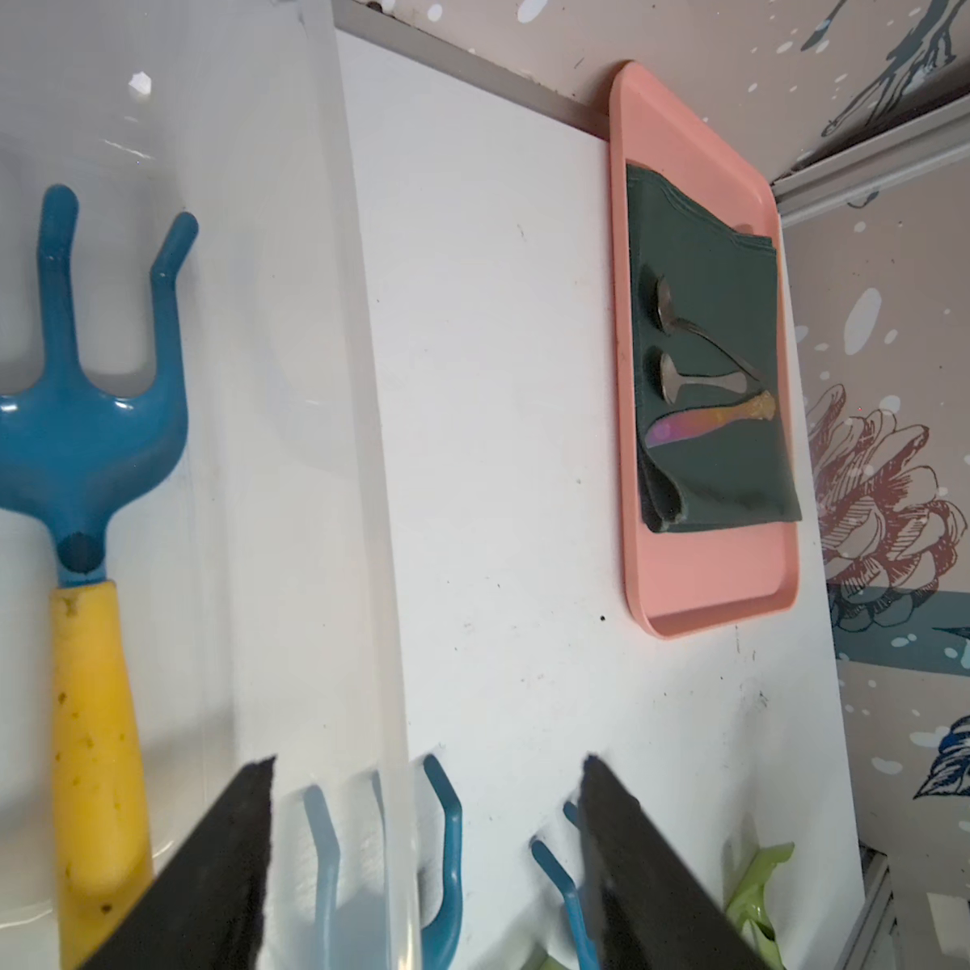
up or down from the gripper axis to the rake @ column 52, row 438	Up.
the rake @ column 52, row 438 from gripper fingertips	143 mm.
